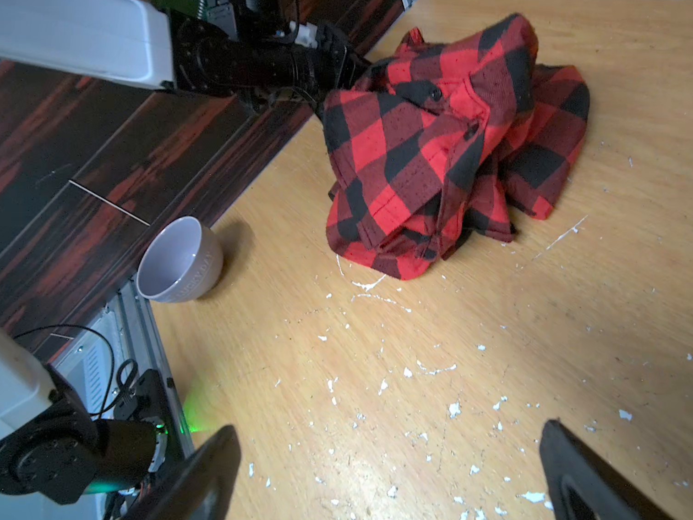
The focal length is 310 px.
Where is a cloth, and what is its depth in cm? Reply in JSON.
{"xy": [455, 131], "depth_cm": 22.3}
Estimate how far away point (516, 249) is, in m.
0.285
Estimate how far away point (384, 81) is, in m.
0.318
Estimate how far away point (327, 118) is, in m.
0.312
